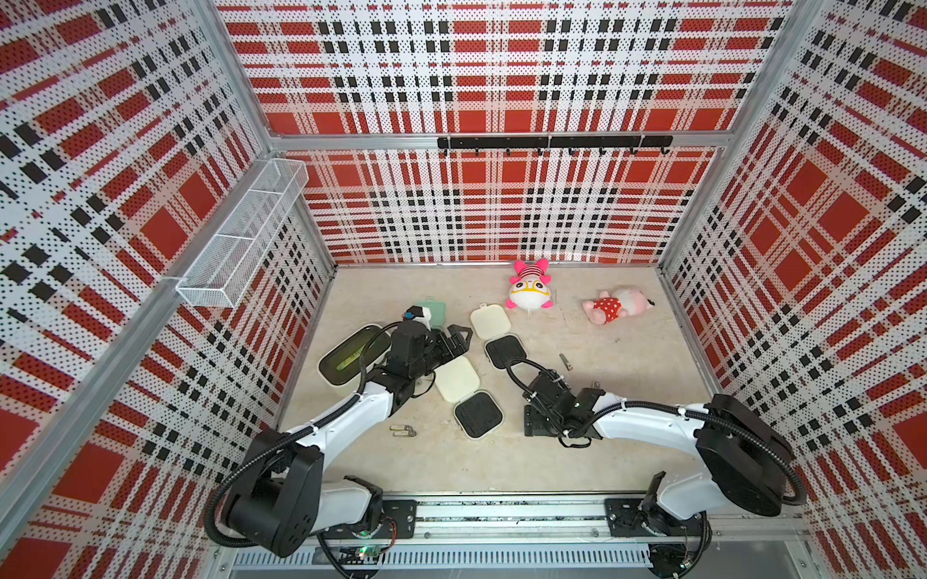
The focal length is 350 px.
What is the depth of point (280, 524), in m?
0.415
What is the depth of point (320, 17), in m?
0.725
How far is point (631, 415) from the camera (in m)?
0.550
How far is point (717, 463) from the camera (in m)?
0.437
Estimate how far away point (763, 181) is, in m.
0.840
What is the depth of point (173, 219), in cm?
65.0
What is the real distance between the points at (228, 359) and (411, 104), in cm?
72.4
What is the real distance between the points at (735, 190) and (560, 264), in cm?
54.9
